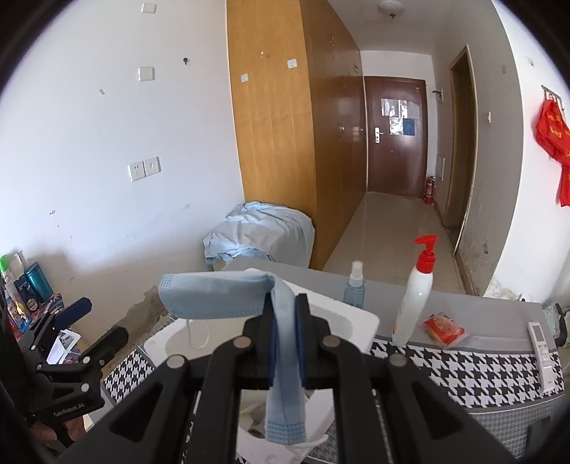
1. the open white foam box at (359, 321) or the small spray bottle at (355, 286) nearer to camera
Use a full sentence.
Measured from the camera, the closer of the open white foam box at (359, 321) and the small spray bottle at (355, 286) is the open white foam box.
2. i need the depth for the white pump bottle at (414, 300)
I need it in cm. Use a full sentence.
Seen from the camera, the white pump bottle at (414, 300) lies at a depth of 26.9 centimetres.
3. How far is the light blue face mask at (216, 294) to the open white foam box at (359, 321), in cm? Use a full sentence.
The 3D distance between the light blue face mask at (216, 294) and the open white foam box at (359, 321) comes to 14.2 centimetres.
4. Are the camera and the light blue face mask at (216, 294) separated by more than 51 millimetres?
Yes.
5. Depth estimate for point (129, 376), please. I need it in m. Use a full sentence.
Measured from the camera, point (129, 376) is 0.276 metres away.
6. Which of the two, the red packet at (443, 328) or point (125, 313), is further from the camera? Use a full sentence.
Of the red packet at (443, 328) and point (125, 313), the one sitting further away is point (125, 313).
